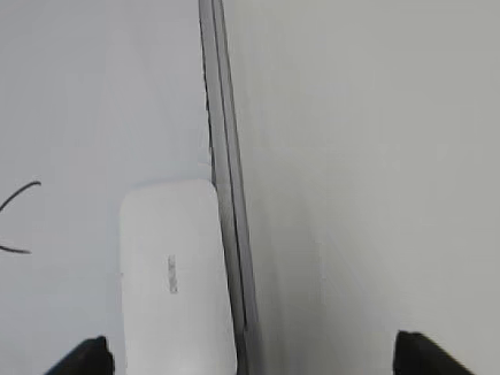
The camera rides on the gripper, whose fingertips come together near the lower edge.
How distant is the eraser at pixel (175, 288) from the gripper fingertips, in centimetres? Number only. 21.1
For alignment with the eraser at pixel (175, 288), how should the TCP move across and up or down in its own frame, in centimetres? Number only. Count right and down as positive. -4.0, 8.0
